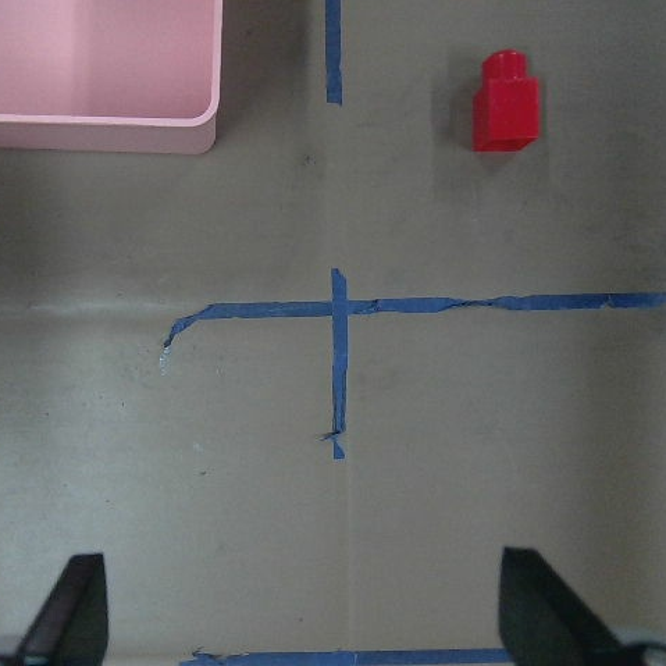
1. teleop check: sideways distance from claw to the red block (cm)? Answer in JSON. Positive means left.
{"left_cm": -14}
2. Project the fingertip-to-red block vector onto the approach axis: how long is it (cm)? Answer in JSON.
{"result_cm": 25}
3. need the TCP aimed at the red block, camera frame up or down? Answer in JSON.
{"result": "up"}
